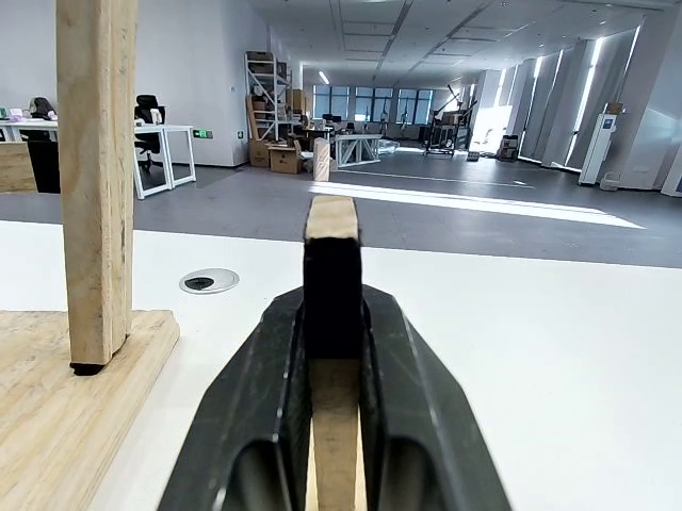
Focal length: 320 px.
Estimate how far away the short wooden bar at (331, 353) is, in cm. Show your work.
Physical size ≈ 1.2 cm
Endpoints: (307, 354), (361, 353)
Size in the image = √((361 − 307)² + (354 − 353)²) = 54 px
Distance from the camera = focal length × physical size / size in the image = 320 × 1.2 / 54 = 7.1 cm
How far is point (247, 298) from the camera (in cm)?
28.8
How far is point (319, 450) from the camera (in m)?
0.08
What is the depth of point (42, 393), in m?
0.16
